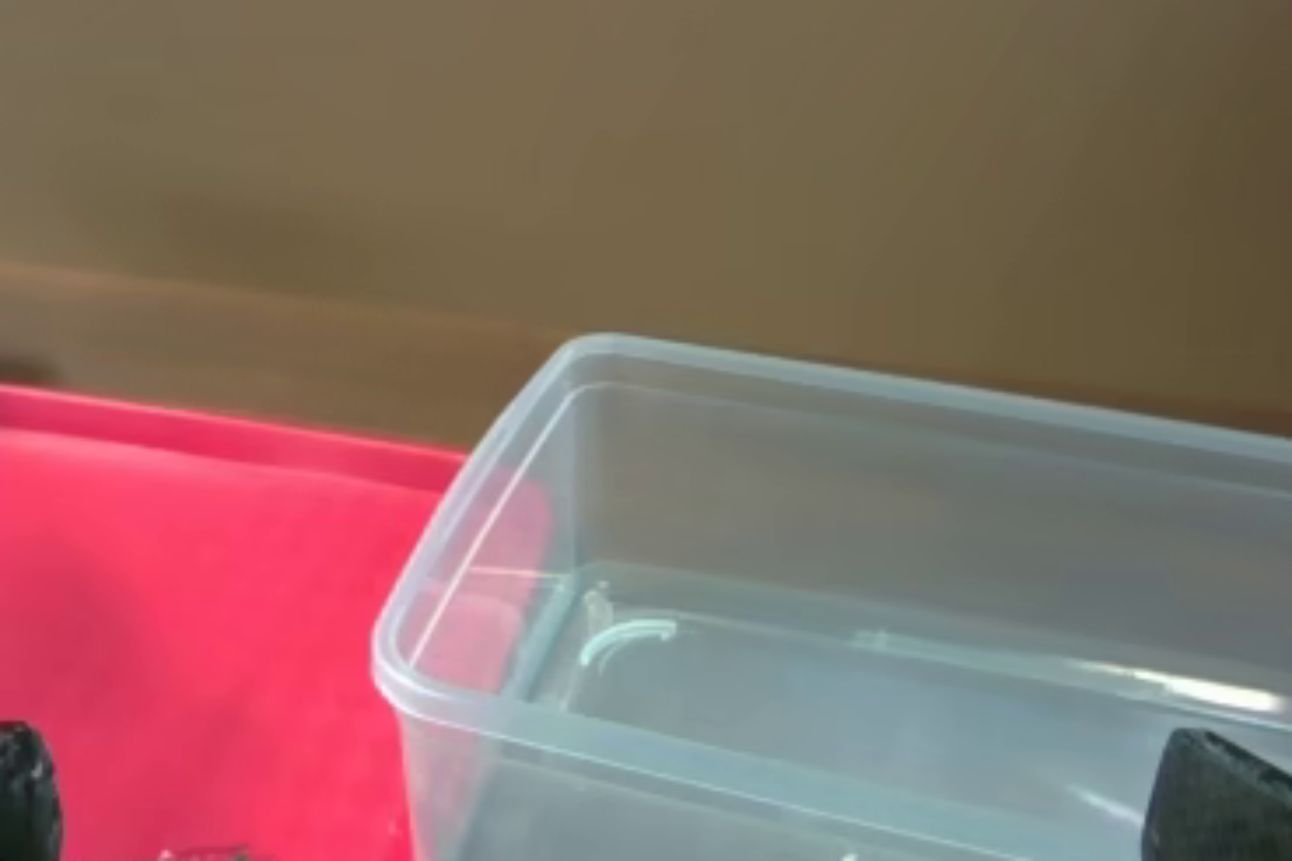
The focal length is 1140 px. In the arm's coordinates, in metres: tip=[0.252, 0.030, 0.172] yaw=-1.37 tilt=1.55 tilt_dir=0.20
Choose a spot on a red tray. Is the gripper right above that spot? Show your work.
Red tray: at (92, 579)
Going straight down, the gripper lands: below the picture
Offset right in the picture ~ -0.171 m
Offset up in the picture ~ 0.260 m
Picture right, in the arm's axes = (cos(yaw), sin(yaw)) = (cos(-1.37), sin(-1.37)) = (0.199, -0.980)
Picture up, in the arm's axes = (-sin(yaw), cos(yaw)) = (0.980, 0.199)
Move = offset right * picture right + offset up * picture up = -0.171 * (0.199, -0.980) + 0.260 * (0.980, 0.199) = (0.221, 0.219) m
New position = tip + move = (0.252, 0.030) + (0.221, 0.219) = (0.473, 0.249) m
Length of the move = sqrt(0.221**2 + 0.219**2) = 0.311 m
Lined up (within 0.02 m)? 0.311 >= 0.02, so no
